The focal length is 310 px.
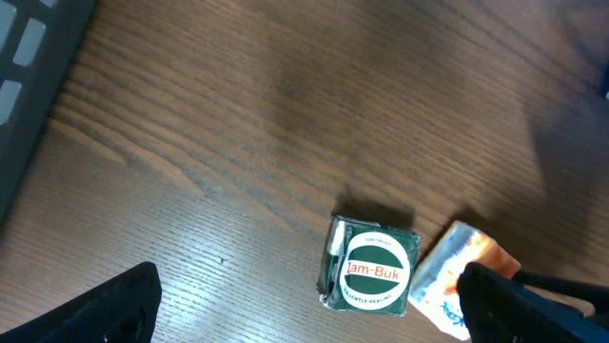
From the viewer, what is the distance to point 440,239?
25.0cm

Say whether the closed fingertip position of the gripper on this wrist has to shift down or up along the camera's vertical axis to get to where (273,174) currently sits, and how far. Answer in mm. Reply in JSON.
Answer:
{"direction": "up", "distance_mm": 31}

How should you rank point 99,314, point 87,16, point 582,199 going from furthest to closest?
point 582,199 > point 87,16 > point 99,314

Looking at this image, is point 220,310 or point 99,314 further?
point 220,310

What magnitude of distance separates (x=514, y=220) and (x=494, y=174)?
0.140 feet

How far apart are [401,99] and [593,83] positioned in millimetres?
165

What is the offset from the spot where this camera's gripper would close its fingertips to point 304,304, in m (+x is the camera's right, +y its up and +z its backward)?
(-0.002, -0.071, -0.148)

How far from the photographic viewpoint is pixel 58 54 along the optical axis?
0.206 meters

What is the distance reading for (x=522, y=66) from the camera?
0.248m

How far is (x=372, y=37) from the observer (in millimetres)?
238

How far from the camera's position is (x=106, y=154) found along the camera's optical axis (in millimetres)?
226

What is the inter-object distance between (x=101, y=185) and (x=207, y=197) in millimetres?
78

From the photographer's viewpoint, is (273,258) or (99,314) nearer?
(99,314)

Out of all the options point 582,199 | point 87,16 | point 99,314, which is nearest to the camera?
point 99,314

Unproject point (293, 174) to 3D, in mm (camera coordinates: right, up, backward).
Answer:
(-10, -2, -238)

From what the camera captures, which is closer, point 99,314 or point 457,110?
point 99,314

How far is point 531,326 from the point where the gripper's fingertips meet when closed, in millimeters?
57

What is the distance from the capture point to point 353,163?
0.241 m

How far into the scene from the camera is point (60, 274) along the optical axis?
0.227 m

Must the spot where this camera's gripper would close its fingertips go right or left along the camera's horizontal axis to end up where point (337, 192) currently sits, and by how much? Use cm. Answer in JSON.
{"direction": "right", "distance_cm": 2.4}

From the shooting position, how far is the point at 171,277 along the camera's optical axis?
0.234 metres

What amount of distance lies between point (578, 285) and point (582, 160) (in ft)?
0.365

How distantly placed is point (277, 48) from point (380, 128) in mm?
99

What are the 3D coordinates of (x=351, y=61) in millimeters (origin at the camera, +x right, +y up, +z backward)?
(34, 85, -237)

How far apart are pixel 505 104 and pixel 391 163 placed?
106 millimetres

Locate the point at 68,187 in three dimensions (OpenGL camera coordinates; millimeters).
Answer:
(-176, -11, -225)

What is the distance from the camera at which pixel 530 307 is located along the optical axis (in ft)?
0.224
